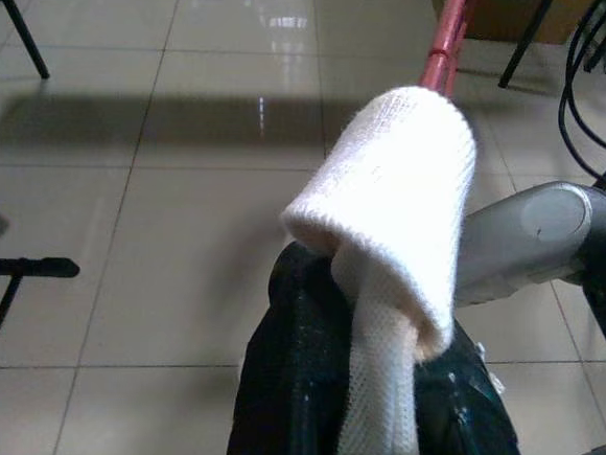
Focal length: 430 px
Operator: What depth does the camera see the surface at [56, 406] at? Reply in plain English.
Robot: About 0.872 metres from the camera.
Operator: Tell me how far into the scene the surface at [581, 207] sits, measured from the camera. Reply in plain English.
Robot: It's about 0.320 metres away.
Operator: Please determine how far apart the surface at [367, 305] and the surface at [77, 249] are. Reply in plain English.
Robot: Just about 1.106 metres.
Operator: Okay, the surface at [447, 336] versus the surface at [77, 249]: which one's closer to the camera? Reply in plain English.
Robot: The surface at [447, 336], by the look of it.
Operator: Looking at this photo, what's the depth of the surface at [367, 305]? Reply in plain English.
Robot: 0.061 metres.
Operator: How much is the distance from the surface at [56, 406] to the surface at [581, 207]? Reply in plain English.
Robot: Roughly 0.974 metres.
